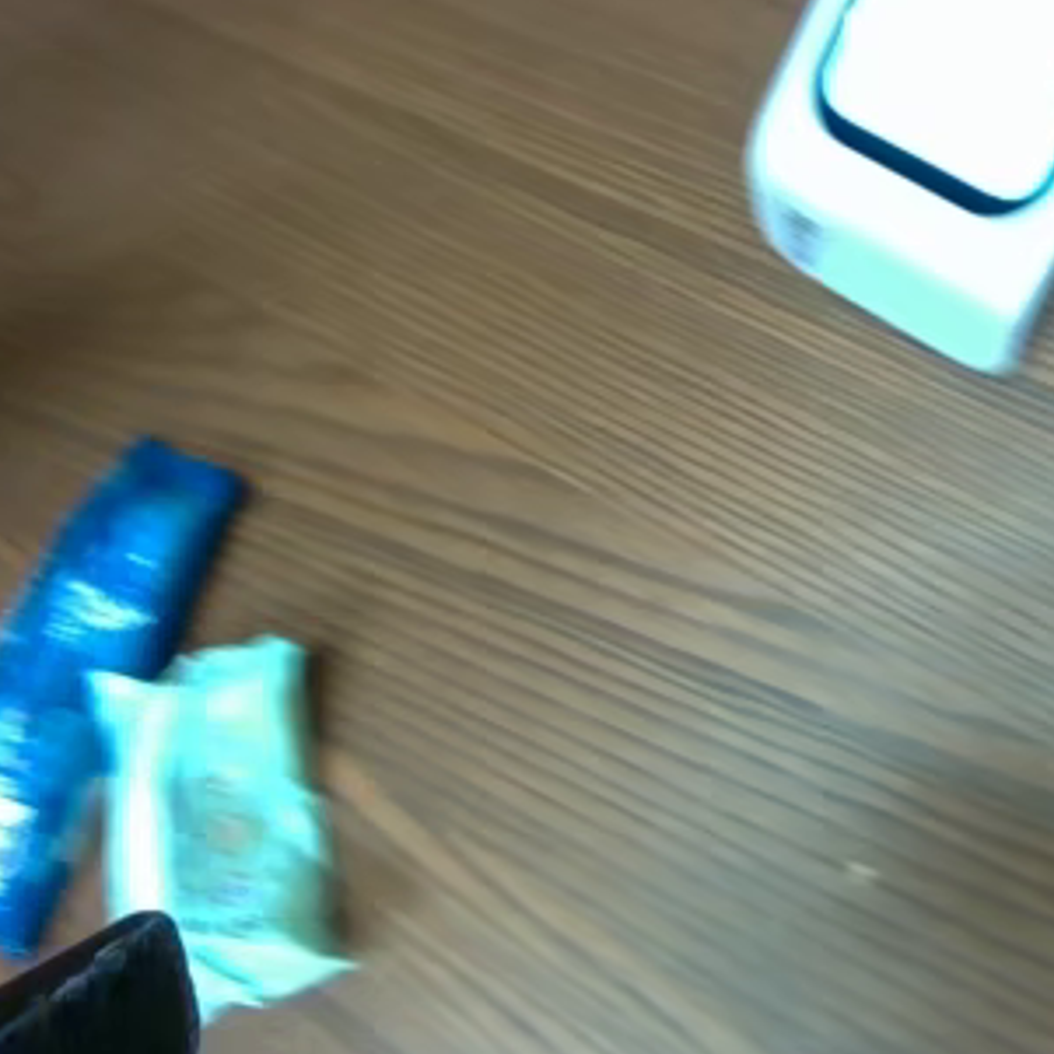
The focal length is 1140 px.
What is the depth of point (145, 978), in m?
0.088
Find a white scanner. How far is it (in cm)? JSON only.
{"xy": [985, 47], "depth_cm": 28.1}
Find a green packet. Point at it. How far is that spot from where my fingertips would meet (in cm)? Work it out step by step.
Where the fingertips would meet: at (698, 979), depth ≈ 9.5 cm
Green packet: at (215, 845), depth ≈ 35.8 cm
Ahead = object depth − fingertip depth = 35.8 − 9.5 = 26.3 cm
Right of the fingertips ≈ -15.3 cm
Down from the fingertips ≈ 5.5 cm
Total distance = √(ahead² + right² + down²) = √(26.3² + (-15.3)² + 5.5²) = 30.9 cm
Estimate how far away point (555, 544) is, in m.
0.379
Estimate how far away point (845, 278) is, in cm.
34.6
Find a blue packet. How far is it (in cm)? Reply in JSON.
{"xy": [99, 618], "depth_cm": 38.4}
